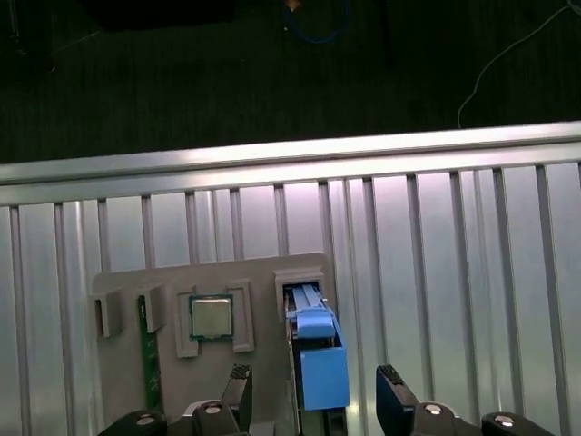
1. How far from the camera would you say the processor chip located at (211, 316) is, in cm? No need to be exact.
29 cm
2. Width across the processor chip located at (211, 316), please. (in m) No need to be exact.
0.03 m
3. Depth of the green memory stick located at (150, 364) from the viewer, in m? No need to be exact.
0.29 m
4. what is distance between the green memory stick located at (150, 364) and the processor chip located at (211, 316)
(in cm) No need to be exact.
6 cm
